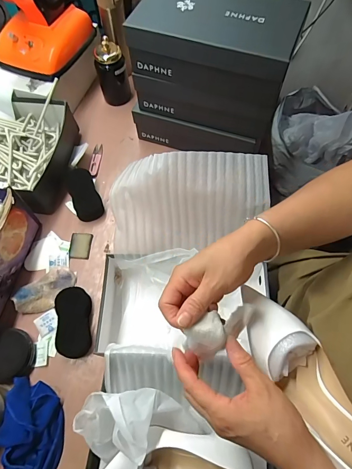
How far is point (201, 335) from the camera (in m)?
0.310
